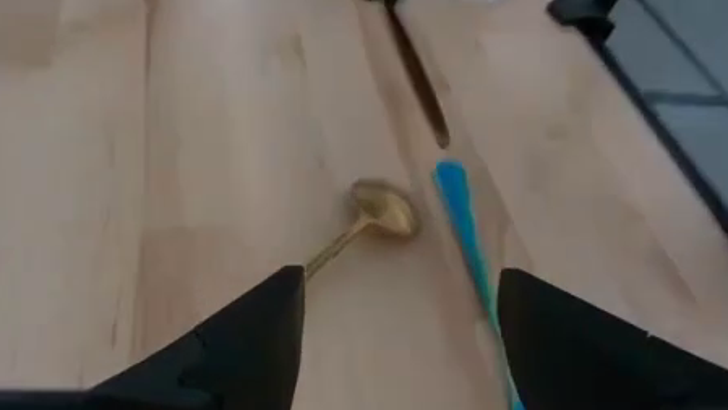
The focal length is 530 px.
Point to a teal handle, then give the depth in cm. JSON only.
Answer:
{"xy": [469, 253], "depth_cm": 26.3}

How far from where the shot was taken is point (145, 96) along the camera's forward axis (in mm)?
275

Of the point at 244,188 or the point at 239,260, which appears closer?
the point at 239,260

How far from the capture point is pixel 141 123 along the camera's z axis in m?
0.263

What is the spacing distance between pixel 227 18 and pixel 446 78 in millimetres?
147

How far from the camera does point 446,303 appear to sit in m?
0.244

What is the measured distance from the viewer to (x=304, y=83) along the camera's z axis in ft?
1.023

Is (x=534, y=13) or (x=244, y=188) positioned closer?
(x=244, y=188)

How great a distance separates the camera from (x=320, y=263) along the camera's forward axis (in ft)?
0.787

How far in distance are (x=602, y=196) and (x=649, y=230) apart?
33mm

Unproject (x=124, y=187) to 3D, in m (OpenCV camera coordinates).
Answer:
(-0.109, -0.008, 0.238)

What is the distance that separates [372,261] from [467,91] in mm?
157

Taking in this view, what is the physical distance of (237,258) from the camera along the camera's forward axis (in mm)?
231

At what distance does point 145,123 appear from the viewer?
264 mm

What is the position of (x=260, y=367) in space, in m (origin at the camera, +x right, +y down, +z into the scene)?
(-0.014, 0.023, 0.073)

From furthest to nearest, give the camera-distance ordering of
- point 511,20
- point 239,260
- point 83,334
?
point 511,20, point 239,260, point 83,334

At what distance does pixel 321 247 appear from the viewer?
24.6cm
